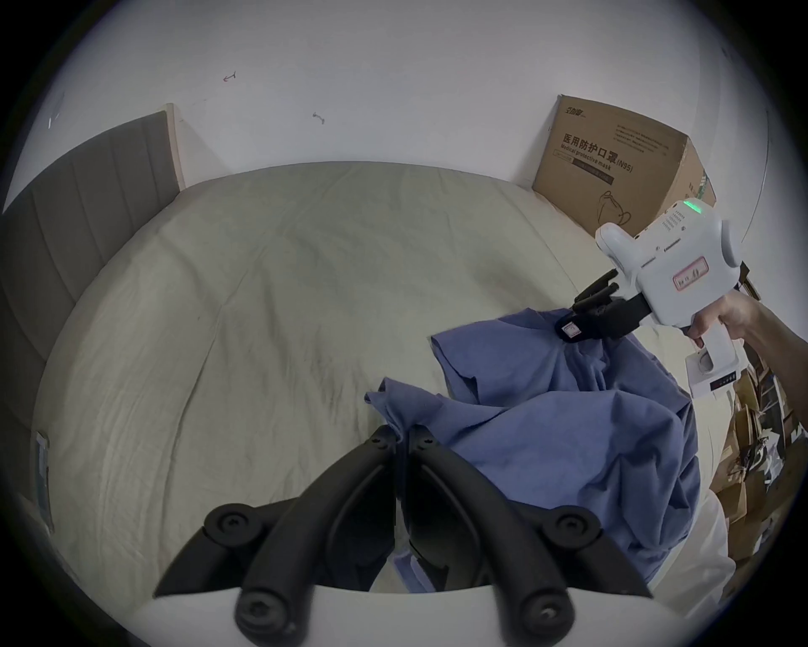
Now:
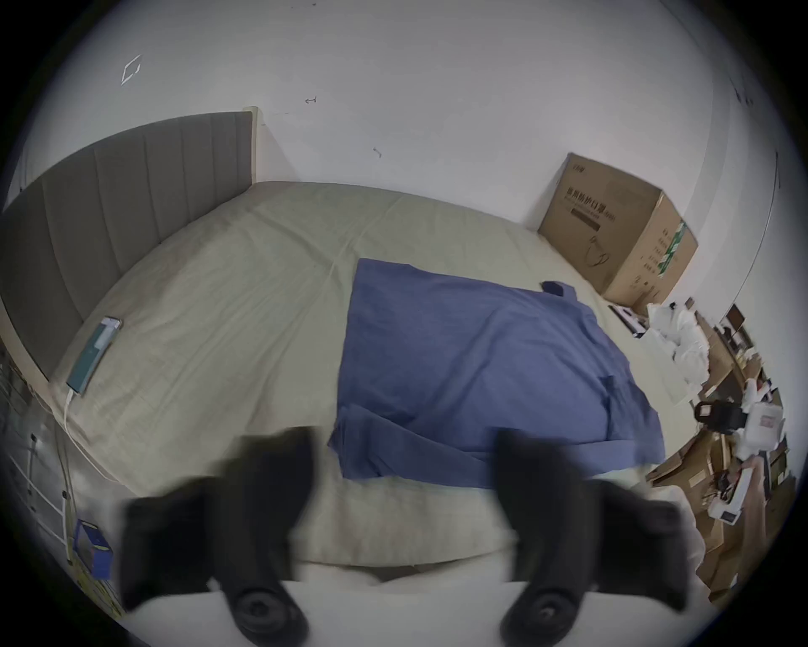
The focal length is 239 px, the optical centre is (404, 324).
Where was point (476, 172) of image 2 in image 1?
[448, 124]
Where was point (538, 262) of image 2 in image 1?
[550, 230]
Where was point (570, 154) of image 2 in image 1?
[560, 97]
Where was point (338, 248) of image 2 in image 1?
[240, 269]
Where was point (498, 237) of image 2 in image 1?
[492, 201]
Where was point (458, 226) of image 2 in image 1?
[434, 192]
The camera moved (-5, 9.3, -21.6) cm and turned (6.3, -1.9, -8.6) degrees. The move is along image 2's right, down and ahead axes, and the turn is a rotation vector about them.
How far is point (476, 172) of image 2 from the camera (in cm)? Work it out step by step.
In image 1: (448, 124)
Lens distortion: too large to triangulate
Depth by eye ≈ 94.8 cm
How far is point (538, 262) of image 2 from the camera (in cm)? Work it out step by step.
In image 1: (550, 230)
Lens distortion: too large to triangulate
Depth by eye ≈ 73.0 cm
